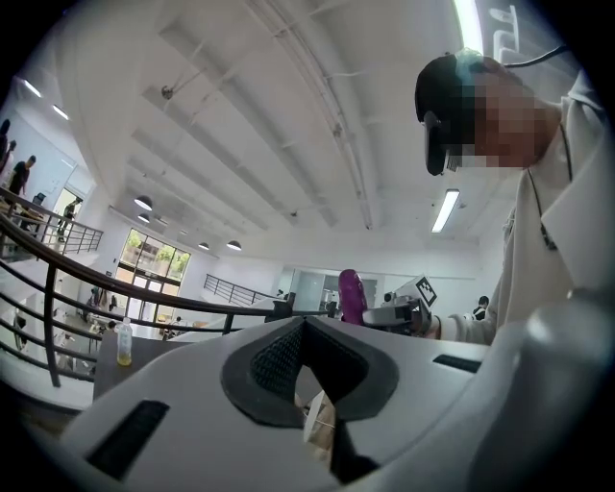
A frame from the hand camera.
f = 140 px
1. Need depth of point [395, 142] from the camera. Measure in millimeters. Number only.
1749
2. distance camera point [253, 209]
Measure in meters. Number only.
4.947
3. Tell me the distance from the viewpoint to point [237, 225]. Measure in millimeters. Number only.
6133
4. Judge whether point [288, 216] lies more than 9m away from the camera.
nope
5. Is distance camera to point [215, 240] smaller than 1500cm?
yep
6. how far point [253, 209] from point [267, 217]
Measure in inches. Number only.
24.7
